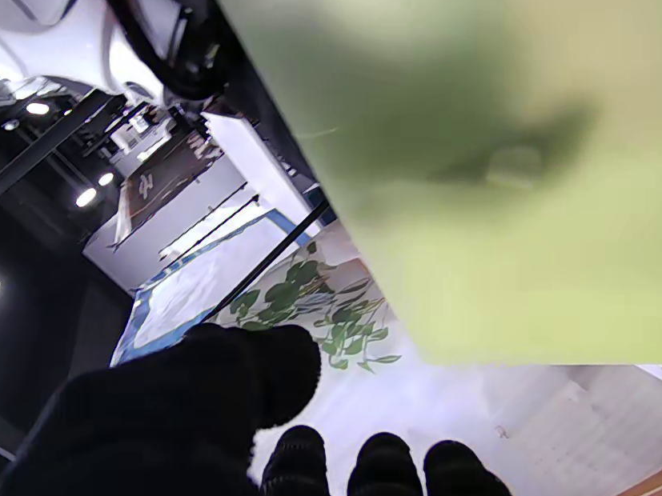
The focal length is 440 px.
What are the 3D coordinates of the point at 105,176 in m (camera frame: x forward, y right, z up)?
(4.600, -2.479, 0.785)

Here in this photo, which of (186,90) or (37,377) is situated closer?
(186,90)

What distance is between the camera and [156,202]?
2831mm

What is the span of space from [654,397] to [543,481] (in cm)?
16.8

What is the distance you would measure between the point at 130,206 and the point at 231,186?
76.9 cm

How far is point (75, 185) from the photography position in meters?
4.581

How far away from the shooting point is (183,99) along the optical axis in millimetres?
173

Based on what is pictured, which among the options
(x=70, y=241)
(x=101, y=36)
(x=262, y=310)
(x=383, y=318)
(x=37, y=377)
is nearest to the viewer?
(x=101, y=36)

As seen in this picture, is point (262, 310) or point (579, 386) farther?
point (262, 310)

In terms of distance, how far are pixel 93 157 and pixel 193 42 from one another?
5182mm

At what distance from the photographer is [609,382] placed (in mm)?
585

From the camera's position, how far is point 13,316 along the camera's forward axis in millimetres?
3388

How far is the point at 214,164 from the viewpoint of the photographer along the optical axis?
2874mm

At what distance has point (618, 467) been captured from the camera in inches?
21.52

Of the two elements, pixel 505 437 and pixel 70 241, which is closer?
pixel 505 437

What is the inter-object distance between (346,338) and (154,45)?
65.5cm

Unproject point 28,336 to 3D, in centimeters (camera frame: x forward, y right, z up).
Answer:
(337.9, -252.1, -73.5)

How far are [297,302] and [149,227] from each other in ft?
8.169

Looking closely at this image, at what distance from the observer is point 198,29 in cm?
15.8

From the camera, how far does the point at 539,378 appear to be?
62.3 centimetres

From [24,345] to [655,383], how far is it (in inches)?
159.14

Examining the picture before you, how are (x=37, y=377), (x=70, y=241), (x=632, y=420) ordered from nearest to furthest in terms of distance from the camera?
1. (x=632, y=420)
2. (x=37, y=377)
3. (x=70, y=241)

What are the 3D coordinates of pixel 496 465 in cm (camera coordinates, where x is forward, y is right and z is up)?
(60.0, 22.1, -29.2)
